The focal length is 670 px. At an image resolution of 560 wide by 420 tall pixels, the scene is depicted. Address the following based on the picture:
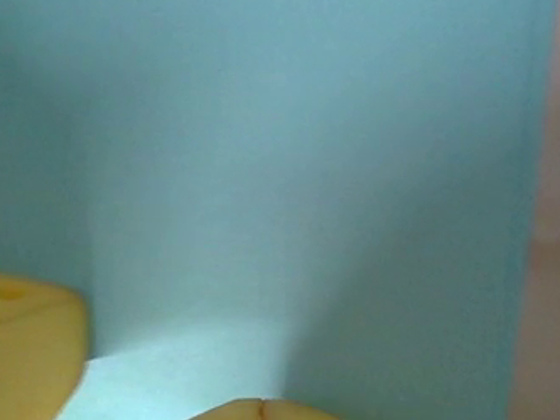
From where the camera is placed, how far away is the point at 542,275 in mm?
69

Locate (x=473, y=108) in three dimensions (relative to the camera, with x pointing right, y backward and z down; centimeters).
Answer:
(2.0, -6.9, -1.1)

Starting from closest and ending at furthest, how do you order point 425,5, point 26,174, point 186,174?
point 425,5 → point 186,174 → point 26,174

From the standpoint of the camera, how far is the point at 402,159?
0.076 m

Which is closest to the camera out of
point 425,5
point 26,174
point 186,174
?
point 425,5

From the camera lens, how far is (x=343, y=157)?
81 millimetres

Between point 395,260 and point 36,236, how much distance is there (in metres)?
0.069

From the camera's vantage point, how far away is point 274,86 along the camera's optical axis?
8.4 cm

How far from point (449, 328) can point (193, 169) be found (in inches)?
1.63

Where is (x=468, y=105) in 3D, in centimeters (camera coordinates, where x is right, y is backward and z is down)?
(2.0, -7.0, -1.1)

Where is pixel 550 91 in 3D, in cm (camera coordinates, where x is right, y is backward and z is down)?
(2.6, -6.4, -1.1)

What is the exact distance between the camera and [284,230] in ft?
0.291

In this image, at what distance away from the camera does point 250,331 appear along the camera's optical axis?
0.096 m

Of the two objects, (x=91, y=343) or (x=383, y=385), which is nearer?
(x=383, y=385)

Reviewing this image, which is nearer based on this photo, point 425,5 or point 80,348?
point 425,5

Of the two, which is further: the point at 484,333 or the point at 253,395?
the point at 253,395

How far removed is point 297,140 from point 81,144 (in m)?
0.042

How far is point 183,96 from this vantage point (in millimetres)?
93

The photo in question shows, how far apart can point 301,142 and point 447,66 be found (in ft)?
0.071

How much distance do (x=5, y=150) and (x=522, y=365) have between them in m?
0.092

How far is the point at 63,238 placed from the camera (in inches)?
4.51

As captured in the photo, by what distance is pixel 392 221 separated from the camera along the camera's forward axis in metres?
0.079

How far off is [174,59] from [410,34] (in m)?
0.036
